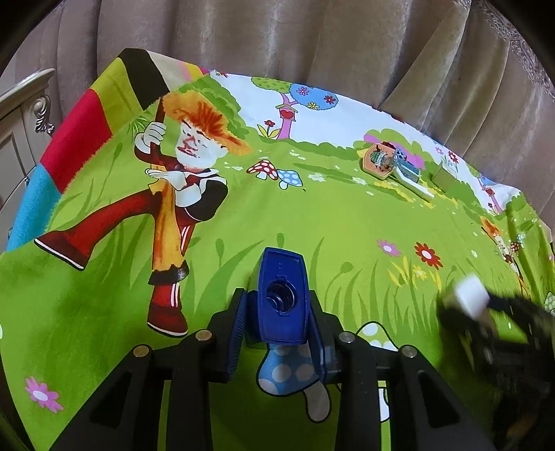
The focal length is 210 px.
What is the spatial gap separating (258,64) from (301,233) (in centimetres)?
40.2

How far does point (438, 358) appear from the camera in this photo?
110 millimetres

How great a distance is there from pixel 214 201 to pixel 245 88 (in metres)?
0.29

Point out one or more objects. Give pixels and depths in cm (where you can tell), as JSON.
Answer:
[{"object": "white block", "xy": [470, 299]}, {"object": "cabinet", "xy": [21, 115]}, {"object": "cartoon cloth", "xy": [243, 222], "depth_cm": 17.2}]

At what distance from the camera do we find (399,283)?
154 mm

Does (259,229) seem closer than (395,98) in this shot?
Yes

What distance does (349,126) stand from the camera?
1.166 feet

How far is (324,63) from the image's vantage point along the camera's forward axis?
0.31m

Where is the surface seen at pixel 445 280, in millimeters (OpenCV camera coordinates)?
(175, 43, 164)

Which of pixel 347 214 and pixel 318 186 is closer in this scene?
pixel 347 214

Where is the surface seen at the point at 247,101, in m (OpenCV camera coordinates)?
(-0.046, -0.239, 0.317)

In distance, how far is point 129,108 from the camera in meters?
0.13

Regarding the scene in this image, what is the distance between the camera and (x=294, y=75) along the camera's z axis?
363 millimetres

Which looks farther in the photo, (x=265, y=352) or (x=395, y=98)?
(x=395, y=98)

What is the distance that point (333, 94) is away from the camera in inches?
14.19

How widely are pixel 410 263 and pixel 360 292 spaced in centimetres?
7.3

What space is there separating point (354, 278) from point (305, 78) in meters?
0.42

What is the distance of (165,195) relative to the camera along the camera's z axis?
0.15 metres
